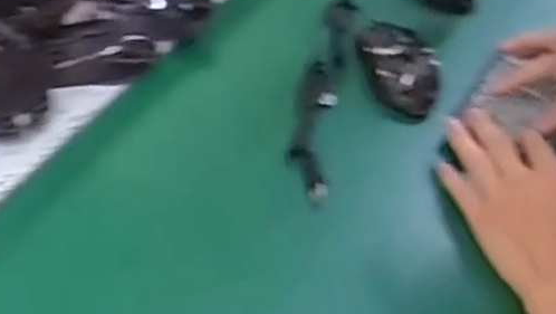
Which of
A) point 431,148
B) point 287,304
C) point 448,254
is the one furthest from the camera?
point 431,148

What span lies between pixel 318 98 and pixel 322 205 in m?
0.111

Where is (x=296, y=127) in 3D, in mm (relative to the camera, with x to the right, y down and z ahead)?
(16, -25, 647)

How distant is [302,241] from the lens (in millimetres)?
571

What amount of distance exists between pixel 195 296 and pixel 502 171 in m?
0.255

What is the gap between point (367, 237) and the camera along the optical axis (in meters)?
0.595

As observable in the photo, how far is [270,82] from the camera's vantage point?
66.0 centimetres

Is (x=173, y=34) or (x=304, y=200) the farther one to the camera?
(x=173, y=34)

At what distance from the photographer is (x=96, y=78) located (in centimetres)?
66.6

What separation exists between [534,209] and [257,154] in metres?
0.216

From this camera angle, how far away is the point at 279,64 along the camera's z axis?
0.679 m

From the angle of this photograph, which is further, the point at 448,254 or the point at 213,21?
the point at 213,21

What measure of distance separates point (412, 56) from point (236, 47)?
164 millimetres

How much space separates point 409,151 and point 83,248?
0.942 feet

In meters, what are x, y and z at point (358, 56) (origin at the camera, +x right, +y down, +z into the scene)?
(0.077, -0.096, 0.709)

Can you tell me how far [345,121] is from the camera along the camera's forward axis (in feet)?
2.188

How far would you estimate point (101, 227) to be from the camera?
55.4 centimetres

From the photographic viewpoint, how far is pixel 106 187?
57.3cm

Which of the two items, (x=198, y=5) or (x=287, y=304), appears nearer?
(x=287, y=304)

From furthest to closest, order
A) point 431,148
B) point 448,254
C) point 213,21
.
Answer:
point 213,21 > point 431,148 > point 448,254

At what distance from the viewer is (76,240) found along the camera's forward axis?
0.551m

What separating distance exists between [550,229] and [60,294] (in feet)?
1.154

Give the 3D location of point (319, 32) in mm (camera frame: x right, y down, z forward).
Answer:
(41, -120, 720)
